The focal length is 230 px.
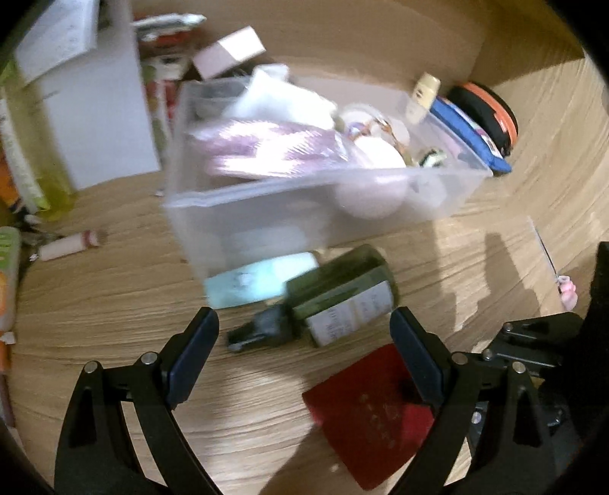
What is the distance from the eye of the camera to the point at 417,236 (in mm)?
195

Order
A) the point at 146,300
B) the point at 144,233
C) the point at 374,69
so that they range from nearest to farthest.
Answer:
the point at 146,300, the point at 144,233, the point at 374,69

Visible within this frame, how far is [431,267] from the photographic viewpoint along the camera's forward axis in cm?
17.9

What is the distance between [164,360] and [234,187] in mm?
72

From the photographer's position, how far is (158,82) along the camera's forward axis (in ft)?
0.46

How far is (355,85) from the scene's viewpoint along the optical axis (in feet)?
0.68

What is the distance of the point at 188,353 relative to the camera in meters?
0.07

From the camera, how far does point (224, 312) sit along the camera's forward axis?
0.440 ft

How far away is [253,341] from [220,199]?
0.246 ft

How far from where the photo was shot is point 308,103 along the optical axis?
0.480ft

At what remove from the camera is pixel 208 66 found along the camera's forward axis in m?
0.17

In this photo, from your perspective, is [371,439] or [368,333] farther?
[368,333]

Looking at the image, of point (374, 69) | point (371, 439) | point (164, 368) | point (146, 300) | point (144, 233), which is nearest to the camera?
point (164, 368)

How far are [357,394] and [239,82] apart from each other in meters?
0.26

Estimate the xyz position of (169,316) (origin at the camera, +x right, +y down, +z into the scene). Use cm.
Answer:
(-8.5, 4.4, 12.6)

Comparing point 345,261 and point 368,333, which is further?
point 368,333

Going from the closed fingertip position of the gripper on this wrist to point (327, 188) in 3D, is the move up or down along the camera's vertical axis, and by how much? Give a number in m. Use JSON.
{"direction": "up", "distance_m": 0.062}

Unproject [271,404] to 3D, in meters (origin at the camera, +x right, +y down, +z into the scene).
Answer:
(-0.019, 0.088, 0.109)

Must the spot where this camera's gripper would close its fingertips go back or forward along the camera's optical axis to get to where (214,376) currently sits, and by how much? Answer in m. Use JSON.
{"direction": "back", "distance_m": 0.019}

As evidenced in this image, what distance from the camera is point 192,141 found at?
9.1 cm

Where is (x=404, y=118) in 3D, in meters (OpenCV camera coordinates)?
(0.125, -0.162, 0.242)

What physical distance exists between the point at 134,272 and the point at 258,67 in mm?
185

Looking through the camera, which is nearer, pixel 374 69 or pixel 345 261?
pixel 345 261

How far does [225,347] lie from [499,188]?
0.47m

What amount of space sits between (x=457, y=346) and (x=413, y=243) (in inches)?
3.79

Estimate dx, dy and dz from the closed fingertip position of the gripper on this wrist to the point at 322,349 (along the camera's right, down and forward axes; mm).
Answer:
(11, 27, 1)

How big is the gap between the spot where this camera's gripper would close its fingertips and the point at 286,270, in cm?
2.6
